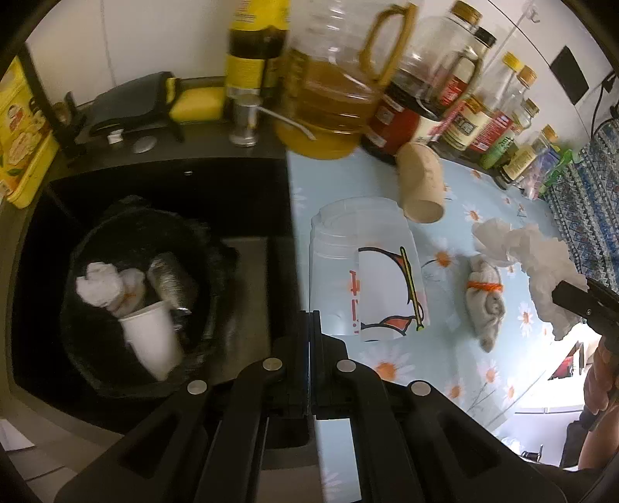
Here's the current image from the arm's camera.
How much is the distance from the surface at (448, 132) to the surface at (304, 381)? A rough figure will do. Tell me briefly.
Around 0.42 m, point to point.
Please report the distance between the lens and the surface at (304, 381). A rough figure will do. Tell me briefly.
Roughly 0.07 m from the viewpoint.
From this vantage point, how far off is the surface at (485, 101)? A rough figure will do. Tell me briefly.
That's 0.23 m.
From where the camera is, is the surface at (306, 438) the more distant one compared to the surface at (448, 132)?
No.
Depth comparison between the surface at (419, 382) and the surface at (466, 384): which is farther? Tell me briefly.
The more distant is the surface at (466, 384).
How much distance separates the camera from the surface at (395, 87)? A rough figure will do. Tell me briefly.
Looks like 0.21 m.
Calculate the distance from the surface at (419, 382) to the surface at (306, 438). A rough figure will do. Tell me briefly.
That's roughly 0.16 m.
